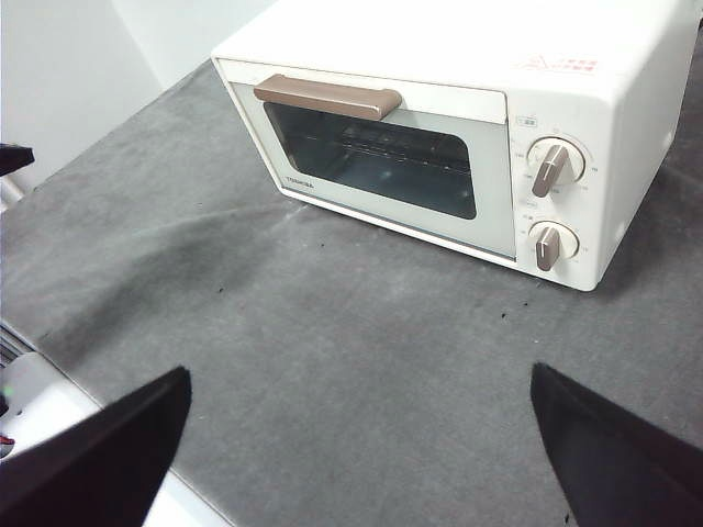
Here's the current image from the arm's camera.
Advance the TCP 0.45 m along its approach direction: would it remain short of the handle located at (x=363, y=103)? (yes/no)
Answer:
no
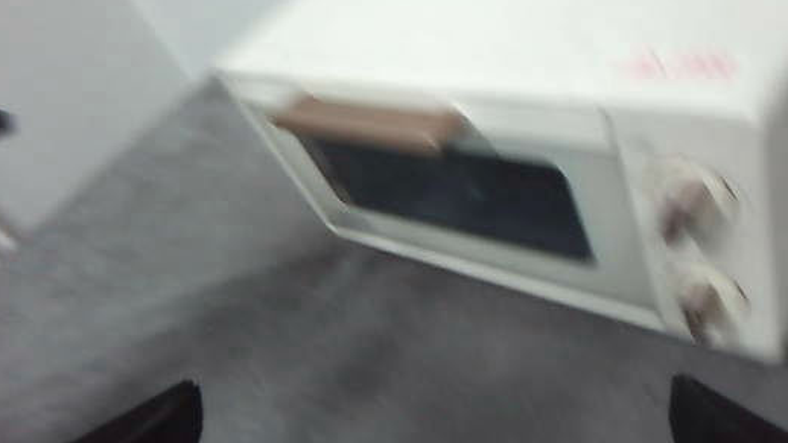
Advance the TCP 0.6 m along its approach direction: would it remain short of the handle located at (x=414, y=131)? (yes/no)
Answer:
no
